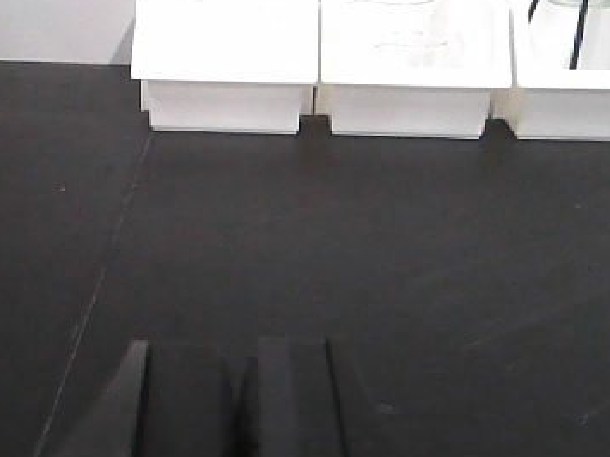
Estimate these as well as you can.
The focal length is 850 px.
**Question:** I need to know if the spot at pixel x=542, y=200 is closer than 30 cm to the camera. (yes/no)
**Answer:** No

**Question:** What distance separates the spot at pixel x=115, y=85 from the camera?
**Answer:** 82.7 cm

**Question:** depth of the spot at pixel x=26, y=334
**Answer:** 43.8 cm

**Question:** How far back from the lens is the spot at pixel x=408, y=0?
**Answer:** 74.7 cm

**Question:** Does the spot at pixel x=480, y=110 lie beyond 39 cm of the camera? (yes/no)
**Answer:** Yes

